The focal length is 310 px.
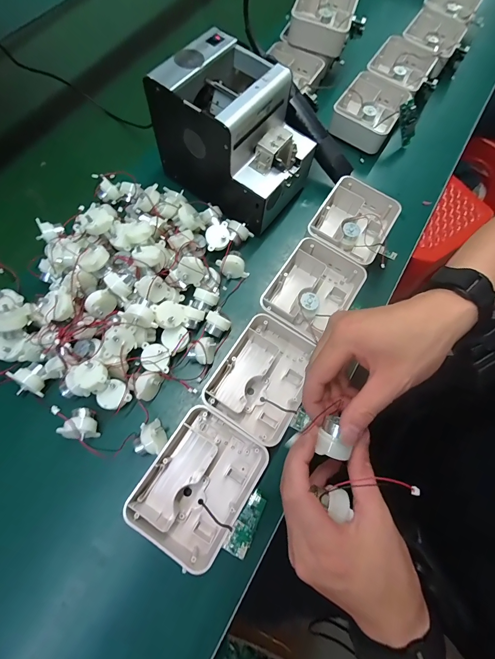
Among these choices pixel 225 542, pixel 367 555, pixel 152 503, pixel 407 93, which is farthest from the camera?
pixel 407 93

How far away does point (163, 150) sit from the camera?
0.419 m

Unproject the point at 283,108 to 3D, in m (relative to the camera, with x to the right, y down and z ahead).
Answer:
(0.048, -0.294, 0.400)

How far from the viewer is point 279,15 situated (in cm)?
76.7

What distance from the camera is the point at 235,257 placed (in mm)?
404

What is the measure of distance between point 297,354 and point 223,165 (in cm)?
25.2

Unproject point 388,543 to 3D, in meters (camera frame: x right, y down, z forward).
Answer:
(0.099, 0.149, 0.218)

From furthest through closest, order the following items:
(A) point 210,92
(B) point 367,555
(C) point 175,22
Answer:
(C) point 175,22
(A) point 210,92
(B) point 367,555

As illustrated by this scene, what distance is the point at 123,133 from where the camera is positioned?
52.5 cm

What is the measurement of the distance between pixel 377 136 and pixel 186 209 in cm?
33.7

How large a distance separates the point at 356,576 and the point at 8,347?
396mm

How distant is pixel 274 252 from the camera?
445 mm

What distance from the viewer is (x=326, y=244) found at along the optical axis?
405 millimetres

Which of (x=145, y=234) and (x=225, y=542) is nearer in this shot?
(x=225, y=542)

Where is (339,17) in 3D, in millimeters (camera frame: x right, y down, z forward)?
(162, -552, 528)

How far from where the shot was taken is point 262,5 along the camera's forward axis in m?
0.756

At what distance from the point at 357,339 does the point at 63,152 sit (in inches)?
22.47

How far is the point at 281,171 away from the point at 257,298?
0.552 feet

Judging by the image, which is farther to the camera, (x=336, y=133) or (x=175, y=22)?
(x=175, y=22)

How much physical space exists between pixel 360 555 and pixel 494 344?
189 millimetres

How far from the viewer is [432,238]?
773 mm

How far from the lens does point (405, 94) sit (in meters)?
0.503

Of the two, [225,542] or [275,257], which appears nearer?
[225,542]
